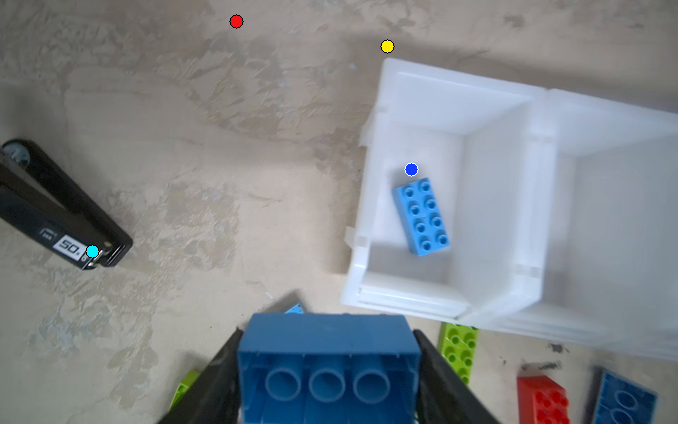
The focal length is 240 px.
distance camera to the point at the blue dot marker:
24.1 centimetres
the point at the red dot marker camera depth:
25.0 centimetres
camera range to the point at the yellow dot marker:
25.2 centimetres
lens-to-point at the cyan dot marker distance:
20.2 centimetres
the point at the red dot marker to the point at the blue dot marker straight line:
23.2 centimetres
